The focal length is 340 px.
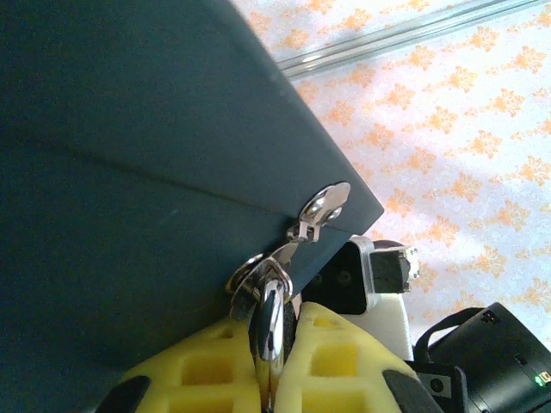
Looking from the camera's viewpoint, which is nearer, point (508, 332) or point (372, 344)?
point (372, 344)

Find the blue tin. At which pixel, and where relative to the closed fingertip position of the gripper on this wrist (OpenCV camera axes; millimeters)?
(128, 173), offset (-21, -39, -47)

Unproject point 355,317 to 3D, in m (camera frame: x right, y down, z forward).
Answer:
(0.048, 0.062, 0.190)

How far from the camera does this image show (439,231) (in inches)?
24.91

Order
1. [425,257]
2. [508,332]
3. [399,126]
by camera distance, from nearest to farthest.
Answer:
[508,332] < [425,257] < [399,126]

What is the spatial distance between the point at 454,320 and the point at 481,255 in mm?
443

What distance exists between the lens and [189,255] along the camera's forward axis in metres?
0.066

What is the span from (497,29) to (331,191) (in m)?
0.808

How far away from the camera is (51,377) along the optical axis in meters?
0.061

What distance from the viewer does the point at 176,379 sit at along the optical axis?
2.42 inches

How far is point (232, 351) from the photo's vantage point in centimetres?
7.1

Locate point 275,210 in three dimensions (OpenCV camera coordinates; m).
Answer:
(0.001, 0.001, 0.079)

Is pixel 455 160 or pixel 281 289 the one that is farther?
pixel 455 160

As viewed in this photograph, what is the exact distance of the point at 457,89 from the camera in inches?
26.44

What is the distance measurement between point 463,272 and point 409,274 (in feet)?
1.660

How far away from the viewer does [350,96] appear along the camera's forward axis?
0.718 meters

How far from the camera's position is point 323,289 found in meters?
0.194

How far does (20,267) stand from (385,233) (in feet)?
2.170
